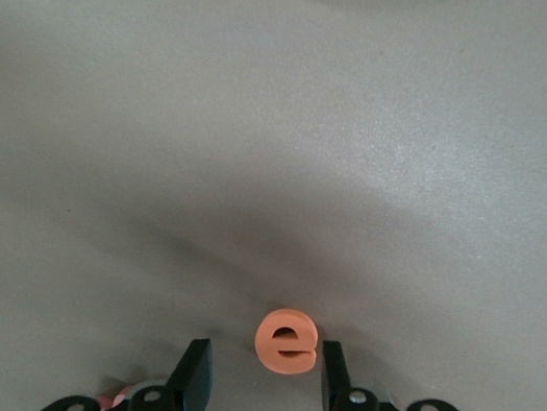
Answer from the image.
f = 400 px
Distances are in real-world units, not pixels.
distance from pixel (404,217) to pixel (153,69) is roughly 0.12 meters
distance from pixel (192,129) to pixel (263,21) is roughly 0.05 meters
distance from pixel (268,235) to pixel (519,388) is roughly 0.12 meters
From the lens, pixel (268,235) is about 0.17 meters away.
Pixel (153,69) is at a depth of 0.17 meters.
